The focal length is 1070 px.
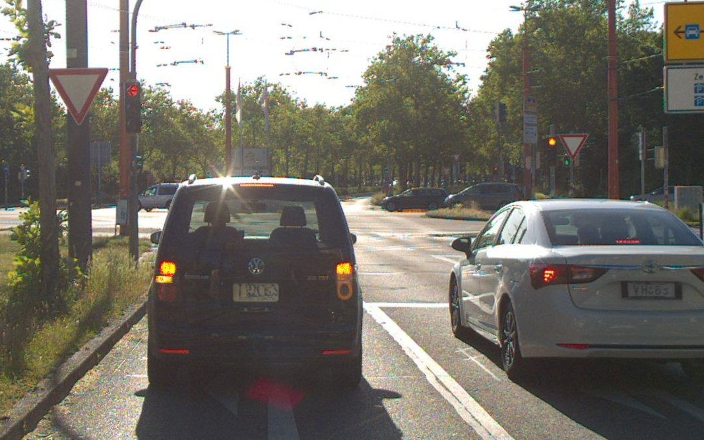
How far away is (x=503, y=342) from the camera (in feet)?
31.6

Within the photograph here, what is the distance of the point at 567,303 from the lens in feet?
27.6

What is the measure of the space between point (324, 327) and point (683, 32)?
17191 mm

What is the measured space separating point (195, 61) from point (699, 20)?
1522 cm

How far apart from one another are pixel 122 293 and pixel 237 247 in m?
4.12

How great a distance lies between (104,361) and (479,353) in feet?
11.8

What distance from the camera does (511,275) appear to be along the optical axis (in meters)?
9.33

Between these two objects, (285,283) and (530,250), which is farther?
(530,250)

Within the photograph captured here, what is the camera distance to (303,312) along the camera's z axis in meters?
7.96

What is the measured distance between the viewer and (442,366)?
374 inches

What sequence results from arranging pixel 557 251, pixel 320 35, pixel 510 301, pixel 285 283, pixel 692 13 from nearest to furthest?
pixel 285 283, pixel 557 251, pixel 510 301, pixel 692 13, pixel 320 35

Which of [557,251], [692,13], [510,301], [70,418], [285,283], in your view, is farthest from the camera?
[692,13]

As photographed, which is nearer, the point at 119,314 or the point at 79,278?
the point at 119,314

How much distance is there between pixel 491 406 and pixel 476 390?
21.9 inches

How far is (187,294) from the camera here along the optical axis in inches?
312

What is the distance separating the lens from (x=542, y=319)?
861cm

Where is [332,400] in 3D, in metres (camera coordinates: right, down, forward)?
(-0.14, 1.27, 7.94)

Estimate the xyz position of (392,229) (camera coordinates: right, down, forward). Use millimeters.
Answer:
(1602, 369, 42532)

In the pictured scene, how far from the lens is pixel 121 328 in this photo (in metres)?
10.8

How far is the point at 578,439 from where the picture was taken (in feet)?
23.1

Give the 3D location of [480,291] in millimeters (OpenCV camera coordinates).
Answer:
(1257, 679, 10698)

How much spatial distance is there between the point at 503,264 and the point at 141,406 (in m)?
3.64

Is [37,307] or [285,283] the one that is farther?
[37,307]
